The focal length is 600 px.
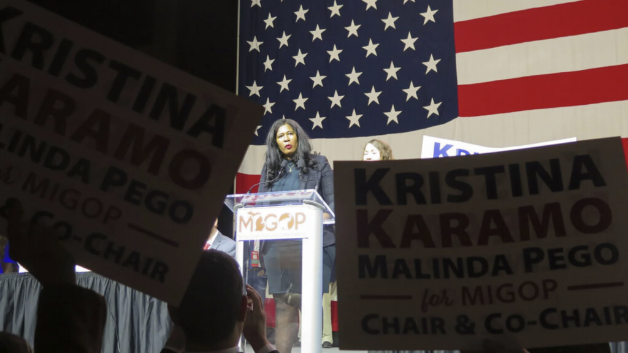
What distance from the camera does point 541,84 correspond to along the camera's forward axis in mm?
5020

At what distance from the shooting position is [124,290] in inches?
143

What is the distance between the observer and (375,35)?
5816 millimetres

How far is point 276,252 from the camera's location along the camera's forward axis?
110 inches

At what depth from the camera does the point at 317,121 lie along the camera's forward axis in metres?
5.94

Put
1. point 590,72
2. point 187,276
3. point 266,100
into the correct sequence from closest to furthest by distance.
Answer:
point 187,276 → point 590,72 → point 266,100

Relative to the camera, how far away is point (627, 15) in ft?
15.7

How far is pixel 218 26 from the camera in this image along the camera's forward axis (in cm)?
627

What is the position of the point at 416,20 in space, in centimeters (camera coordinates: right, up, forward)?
(97, 147, 564)

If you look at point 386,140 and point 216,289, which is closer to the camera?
point 216,289

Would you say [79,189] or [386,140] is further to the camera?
[386,140]

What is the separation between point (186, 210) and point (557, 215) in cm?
60

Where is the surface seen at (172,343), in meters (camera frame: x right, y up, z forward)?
(-0.26, -0.31, 1.10)

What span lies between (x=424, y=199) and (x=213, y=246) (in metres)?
2.74

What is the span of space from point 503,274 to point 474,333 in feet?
0.35

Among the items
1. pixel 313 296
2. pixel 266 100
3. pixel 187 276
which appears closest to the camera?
pixel 187 276

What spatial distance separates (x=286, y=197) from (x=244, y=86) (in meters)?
3.76

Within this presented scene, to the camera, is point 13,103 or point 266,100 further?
point 266,100

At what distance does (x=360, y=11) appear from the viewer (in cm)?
596

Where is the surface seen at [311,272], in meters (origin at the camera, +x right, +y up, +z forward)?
(-0.01, -0.43, 2.71)

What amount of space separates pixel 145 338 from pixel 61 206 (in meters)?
2.73

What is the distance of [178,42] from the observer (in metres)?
5.57

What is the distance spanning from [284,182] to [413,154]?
212 cm
